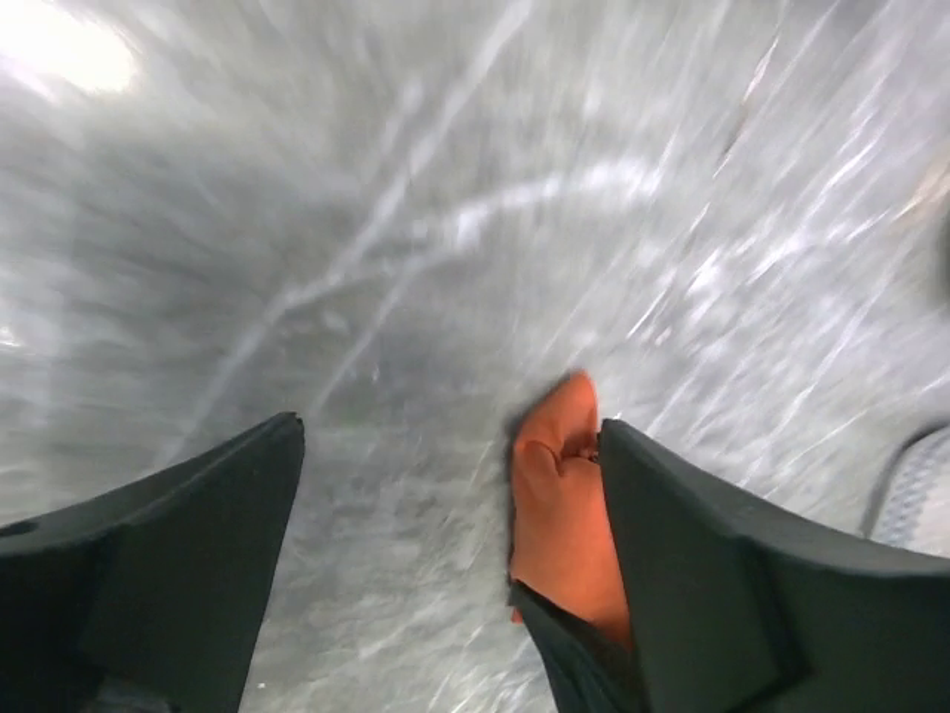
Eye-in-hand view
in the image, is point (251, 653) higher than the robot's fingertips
no
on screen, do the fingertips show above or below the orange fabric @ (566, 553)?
above
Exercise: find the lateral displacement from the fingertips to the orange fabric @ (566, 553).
right 4.1 centimeters
